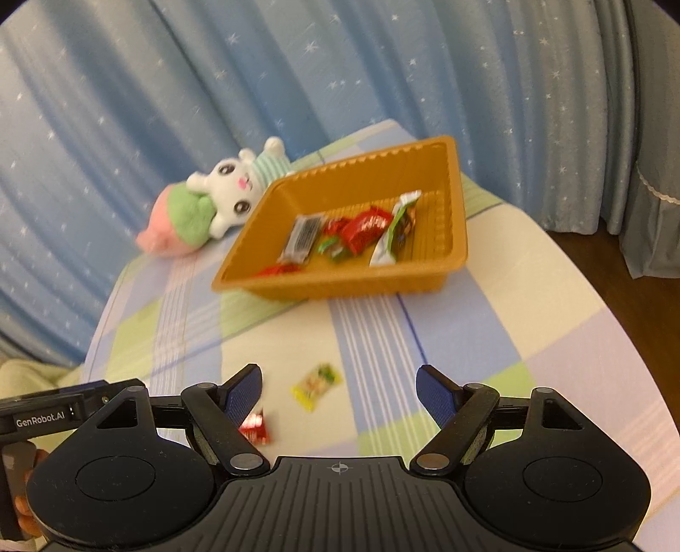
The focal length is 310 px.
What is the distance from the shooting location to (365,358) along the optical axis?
28.9 cm

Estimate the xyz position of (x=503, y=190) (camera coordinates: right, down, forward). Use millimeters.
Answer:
(500, -316, 840)

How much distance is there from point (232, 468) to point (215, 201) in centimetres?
53.2

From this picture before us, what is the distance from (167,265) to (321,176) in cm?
40.2

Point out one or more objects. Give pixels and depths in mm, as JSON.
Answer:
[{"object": "red candy packet", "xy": [255, 429], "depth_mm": 271}, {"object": "orange plastic tray", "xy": [451, 255], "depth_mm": 232}, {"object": "white rabbit plush", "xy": [234, 187], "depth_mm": 495}, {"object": "pink-green plush", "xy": [179, 221], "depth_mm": 493}, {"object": "yellow-green sweet", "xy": [317, 384], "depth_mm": 286}]

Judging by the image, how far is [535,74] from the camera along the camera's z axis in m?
0.649

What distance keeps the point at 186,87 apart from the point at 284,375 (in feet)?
1.993

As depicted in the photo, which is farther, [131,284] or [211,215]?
[131,284]

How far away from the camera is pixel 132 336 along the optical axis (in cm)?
49.7

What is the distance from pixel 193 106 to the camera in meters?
0.533

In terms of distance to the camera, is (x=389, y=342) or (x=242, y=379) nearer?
(x=242, y=379)

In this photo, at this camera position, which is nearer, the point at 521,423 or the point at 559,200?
the point at 521,423

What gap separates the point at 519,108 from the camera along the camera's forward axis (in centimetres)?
71.8

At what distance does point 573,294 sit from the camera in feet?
0.753

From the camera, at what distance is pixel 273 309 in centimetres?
38.1

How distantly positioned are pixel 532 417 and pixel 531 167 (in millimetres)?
1142

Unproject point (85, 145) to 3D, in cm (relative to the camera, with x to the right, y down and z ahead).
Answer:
(-63.2, -37.4, 53.9)

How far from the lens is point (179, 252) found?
0.549m
